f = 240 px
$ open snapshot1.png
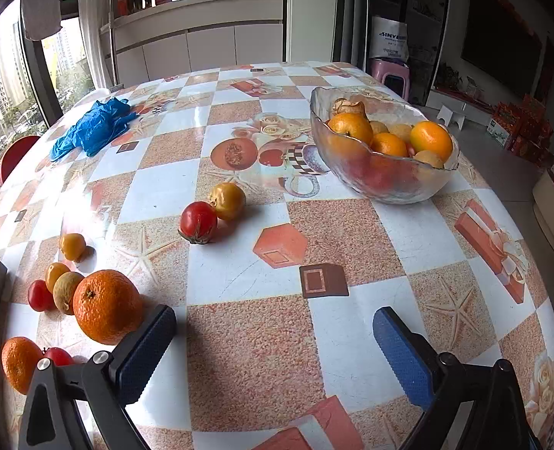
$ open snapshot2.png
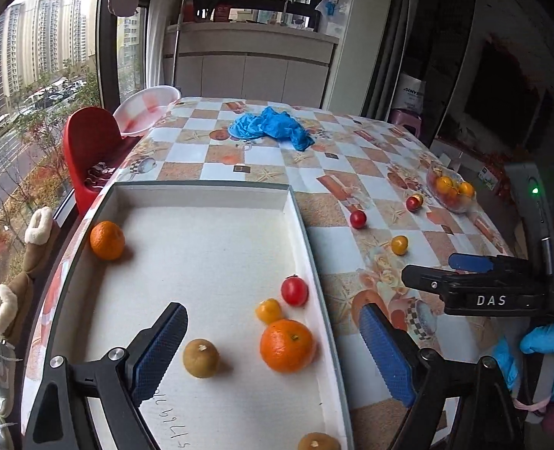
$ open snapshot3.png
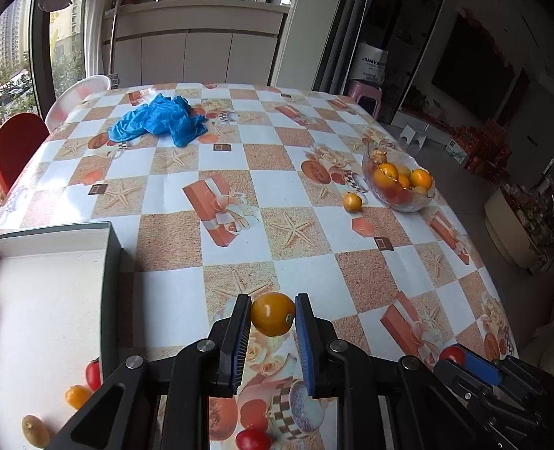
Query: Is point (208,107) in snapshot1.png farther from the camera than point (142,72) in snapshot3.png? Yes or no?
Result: no
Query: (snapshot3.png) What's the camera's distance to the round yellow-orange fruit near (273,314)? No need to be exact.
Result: 11 cm
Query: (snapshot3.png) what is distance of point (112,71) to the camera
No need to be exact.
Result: 92 cm
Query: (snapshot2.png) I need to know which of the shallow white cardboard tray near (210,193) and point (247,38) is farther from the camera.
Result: point (247,38)
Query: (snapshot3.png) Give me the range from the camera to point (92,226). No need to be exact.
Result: 16 cm
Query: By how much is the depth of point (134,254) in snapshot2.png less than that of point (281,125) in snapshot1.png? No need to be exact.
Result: 4 cm
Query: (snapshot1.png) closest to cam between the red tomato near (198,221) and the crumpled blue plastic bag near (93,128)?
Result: the red tomato
